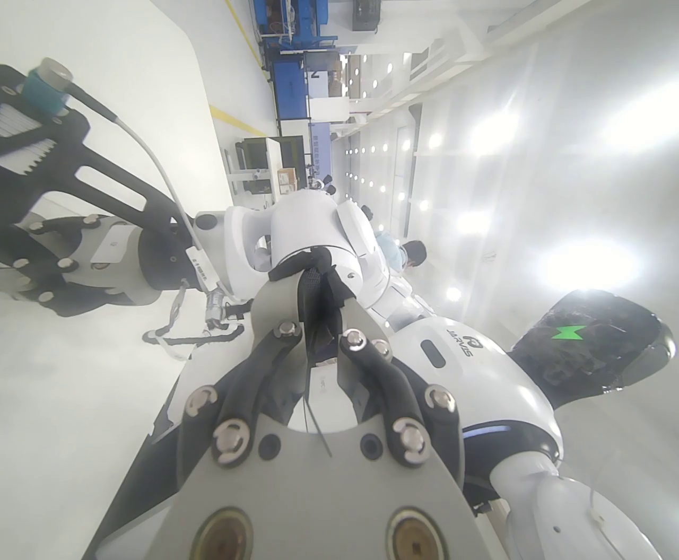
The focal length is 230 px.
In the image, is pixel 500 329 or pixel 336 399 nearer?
pixel 336 399

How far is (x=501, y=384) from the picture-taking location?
0.397 metres

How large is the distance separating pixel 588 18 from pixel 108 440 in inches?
219.24

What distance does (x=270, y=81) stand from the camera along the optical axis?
537.2cm

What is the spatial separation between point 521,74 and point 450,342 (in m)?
5.381

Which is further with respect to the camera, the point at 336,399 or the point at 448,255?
the point at 448,255

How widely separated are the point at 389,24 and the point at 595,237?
185.40 inches

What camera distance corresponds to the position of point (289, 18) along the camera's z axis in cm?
414.9

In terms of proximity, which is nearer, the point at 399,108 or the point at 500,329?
the point at 500,329

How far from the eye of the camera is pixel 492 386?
1.289 ft

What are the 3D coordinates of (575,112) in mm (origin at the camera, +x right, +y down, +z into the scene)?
(3314, -2207, 3145)

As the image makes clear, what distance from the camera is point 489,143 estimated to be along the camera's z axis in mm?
4248

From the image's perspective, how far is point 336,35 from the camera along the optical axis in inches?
166.83

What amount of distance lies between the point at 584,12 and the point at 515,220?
8.446ft

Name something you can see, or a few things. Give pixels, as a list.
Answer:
- black zip tie [319, 431]

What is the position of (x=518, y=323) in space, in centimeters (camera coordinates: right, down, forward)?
(336.7, 79.2, 416.2)

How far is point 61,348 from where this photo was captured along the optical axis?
0.243 m

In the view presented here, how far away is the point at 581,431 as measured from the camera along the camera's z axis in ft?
9.310
